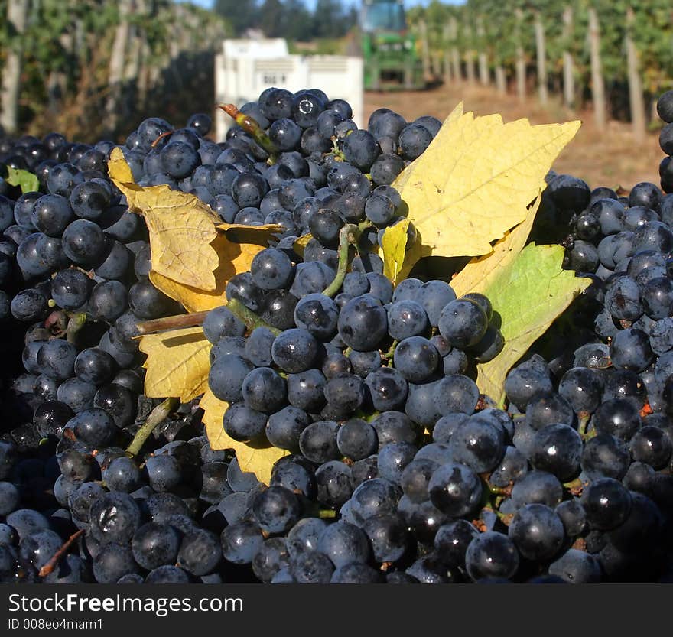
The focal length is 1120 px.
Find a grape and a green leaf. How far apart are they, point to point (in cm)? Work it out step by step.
Grape: pixel (362, 323), depth ≈ 28.2 cm
Green leaf: pixel (525, 306), depth ≈ 28.8 cm
Difference across the image ≈ 4.2 cm
Depth difference = 28.8 − 28.2 = 0.6 cm
Total distance = √(difference across the image² + depth difference²) = √(4.2² + 0.6²) = 4.2 cm
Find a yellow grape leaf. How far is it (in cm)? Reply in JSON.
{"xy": [478, 180], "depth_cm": 29.8}
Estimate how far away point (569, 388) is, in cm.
28.3
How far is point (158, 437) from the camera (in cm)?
29.9
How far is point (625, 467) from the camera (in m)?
0.28
